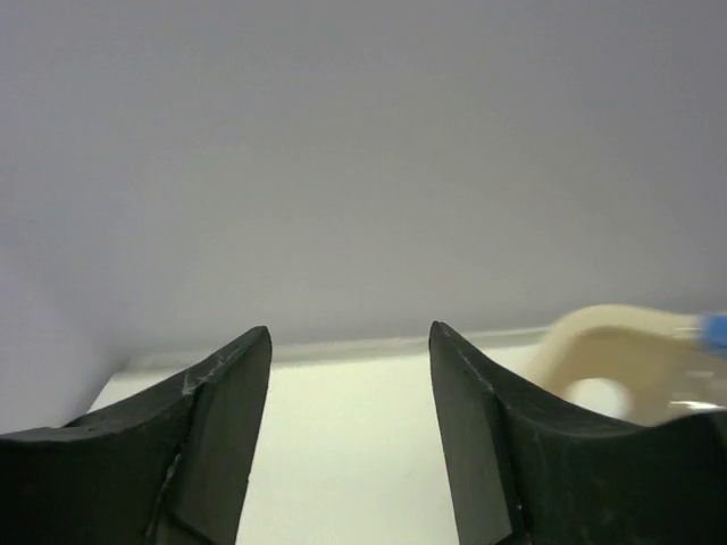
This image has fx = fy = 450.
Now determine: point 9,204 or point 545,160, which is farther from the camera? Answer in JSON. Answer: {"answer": "point 9,204"}
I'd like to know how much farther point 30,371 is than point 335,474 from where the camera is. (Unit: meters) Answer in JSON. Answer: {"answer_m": 0.194}
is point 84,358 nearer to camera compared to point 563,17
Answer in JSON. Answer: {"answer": false}
